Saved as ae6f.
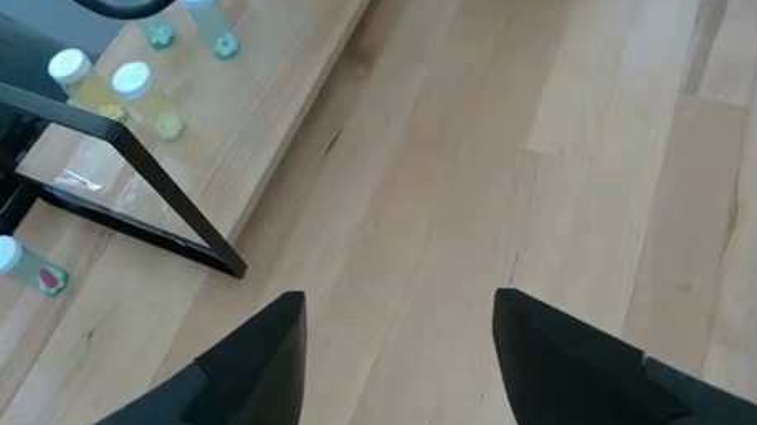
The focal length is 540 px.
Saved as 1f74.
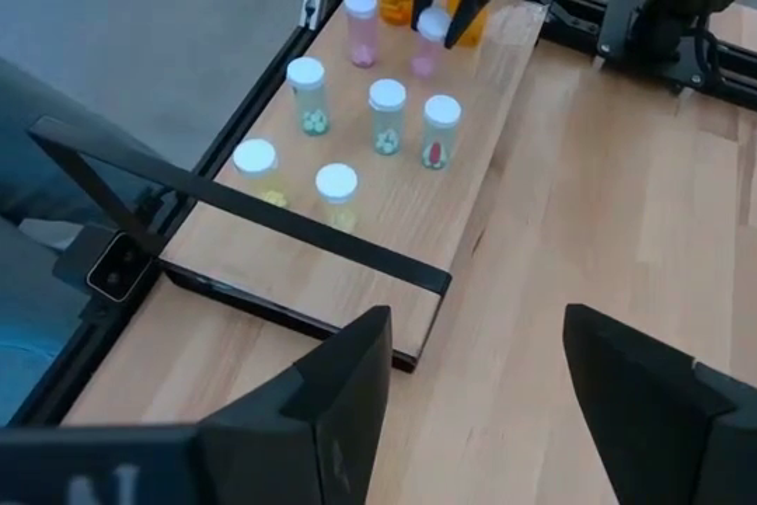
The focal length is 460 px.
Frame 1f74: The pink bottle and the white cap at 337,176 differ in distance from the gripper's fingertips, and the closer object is the white cap.
